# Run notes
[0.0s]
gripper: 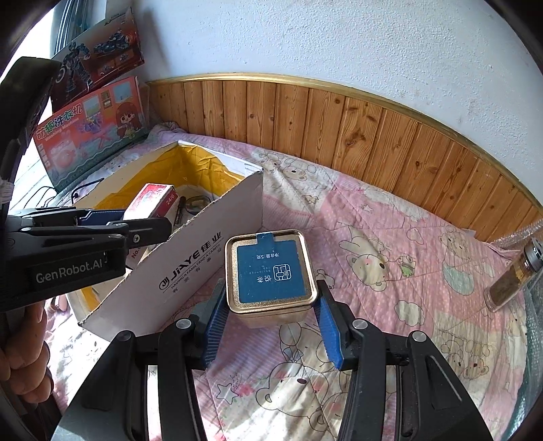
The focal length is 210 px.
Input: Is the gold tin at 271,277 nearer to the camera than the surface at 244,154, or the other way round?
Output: The gold tin at 271,277.
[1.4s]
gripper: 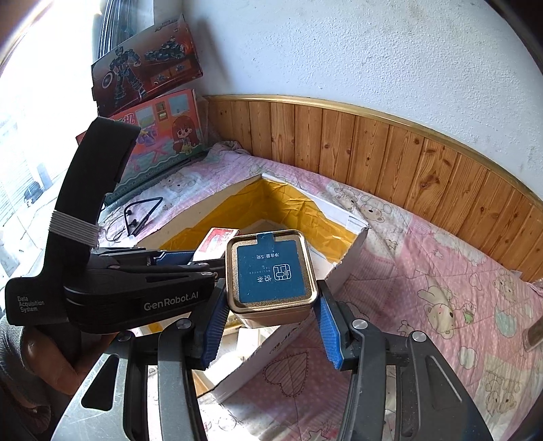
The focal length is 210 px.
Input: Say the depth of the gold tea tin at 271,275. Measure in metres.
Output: ~0.109 m.
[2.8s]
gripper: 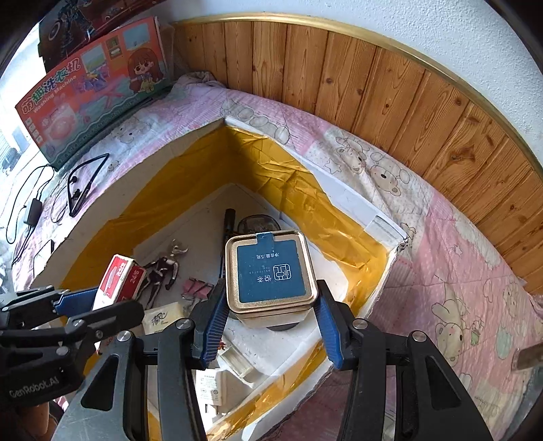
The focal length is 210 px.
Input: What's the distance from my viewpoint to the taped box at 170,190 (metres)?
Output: ~0.219 m.
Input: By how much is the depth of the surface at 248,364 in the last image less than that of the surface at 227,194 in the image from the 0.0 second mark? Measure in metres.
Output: 0.052 m.
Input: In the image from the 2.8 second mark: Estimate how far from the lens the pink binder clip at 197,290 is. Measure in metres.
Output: ~0.223 m.
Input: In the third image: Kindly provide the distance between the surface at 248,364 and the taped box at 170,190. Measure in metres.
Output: ~0.214 m.
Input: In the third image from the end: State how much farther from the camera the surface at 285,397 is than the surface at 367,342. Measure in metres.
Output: ~0.122 m.
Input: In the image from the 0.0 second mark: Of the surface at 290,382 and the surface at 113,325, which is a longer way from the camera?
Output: The surface at 290,382.
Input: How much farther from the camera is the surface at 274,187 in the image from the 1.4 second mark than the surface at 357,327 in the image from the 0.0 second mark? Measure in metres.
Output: 0.304 m.
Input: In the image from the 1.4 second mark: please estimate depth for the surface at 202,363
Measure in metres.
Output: ~0.063 m.
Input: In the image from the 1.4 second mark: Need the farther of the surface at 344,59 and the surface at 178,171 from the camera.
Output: The surface at 178,171.
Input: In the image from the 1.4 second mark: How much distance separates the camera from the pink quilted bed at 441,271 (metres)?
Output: ~0.328 m.
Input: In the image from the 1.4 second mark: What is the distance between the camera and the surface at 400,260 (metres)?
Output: ~0.361 m.
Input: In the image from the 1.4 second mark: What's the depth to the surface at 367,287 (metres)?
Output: ~0.326 m.
